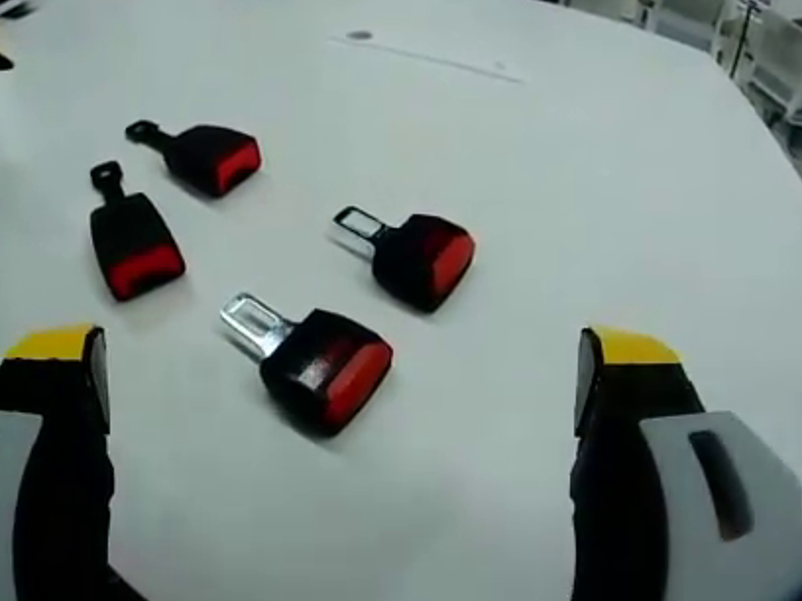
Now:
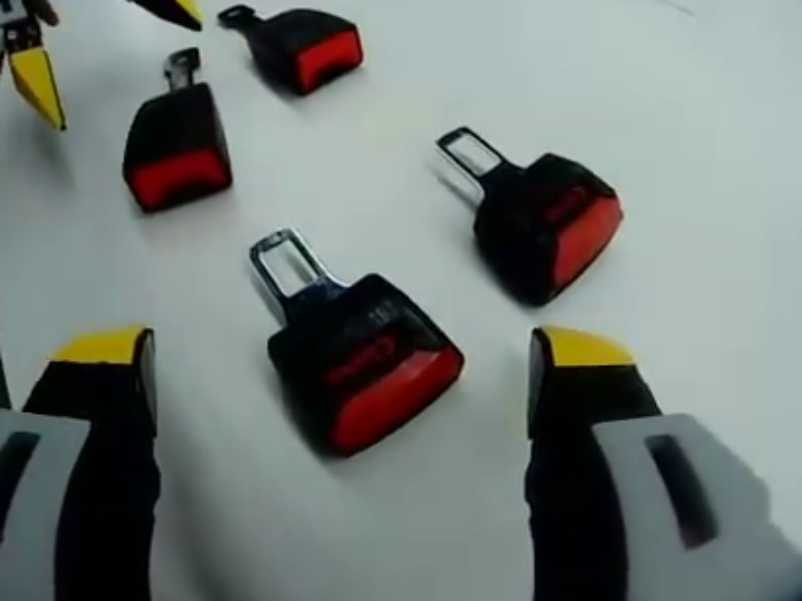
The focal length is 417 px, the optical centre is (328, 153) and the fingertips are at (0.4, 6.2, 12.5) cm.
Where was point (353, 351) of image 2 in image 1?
[321, 357]
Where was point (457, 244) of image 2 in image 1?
[362, 285]
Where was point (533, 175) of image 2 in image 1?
[406, 231]
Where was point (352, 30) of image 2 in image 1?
[252, 141]
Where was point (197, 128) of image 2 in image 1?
[150, 228]
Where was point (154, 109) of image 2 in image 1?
[105, 216]
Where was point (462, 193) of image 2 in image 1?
[358, 252]
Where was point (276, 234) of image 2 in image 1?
[235, 297]
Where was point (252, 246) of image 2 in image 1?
[220, 309]
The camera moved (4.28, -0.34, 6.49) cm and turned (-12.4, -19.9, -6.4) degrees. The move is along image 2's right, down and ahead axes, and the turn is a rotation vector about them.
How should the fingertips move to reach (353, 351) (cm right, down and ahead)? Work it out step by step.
Match in image 1: (321, 357)
Lens distortion: significant, but it mostly cancels in the depth
Without the rotation = (321, 357) rotated by (12.4, 19.9, 6.4) degrees = (448, 266)
Parallax in x = 448 - 353 = 95 px
Pixels from centre = 448 - 328 = 120 px
Depth = (focal length · move right - pixels from centre · move ahead) / parallax = (417 · 4.28 - 120 · 6.49) / 95 = (1784.76 - 778.8) / 95 = 1005.96 / 95 = 10.6 cm
Right of the camera ≈ 0.7 cm
Down from the camera ≈ 5.6 cm
Offset = (right, down, depth) - fingertips = (0.7, 5.6, 10.6) - (0.4, 6.2, 12.5) = (0.3, -0.6, -1.9) cm
Between the fingers? yes
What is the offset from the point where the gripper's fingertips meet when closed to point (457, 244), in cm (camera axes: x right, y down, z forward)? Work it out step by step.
Match in image 1: (362, 285)
Lens distortion: too large to triangulate
Depth ≈ 16.2 cm
Right of the camera ≈ 5.3 cm
Down from the camera ≈ 3.7 cm
Offset = (right, down, depth) - fingertips = (5.3, 3.7, 16.2) - (0.4, 6.2, 12.5) = (4.9, -2.5, 3.7) cm
Between the fingers? no
